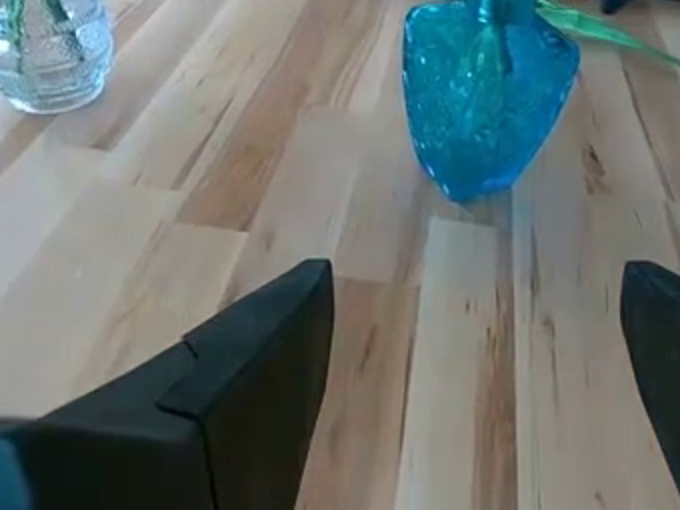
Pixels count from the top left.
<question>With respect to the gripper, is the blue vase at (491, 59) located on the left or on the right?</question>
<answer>Right.</answer>
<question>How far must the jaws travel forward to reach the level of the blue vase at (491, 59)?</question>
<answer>8.1 inches.</answer>
